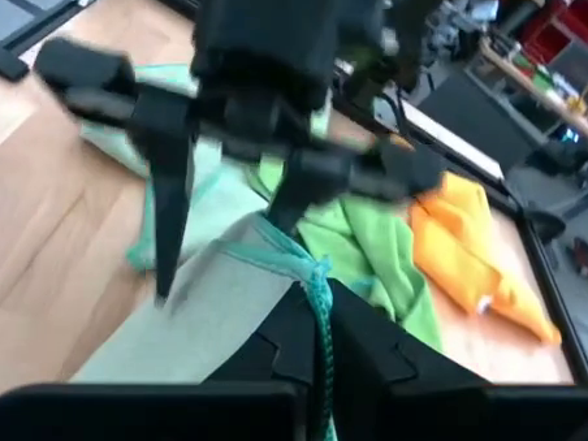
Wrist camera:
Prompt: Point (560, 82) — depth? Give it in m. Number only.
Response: 2.379

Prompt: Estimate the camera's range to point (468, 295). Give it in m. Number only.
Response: 0.486

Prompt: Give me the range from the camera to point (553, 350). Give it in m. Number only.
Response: 0.560

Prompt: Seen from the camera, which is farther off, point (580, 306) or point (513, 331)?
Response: point (580, 306)

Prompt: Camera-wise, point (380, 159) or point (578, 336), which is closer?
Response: point (380, 159)

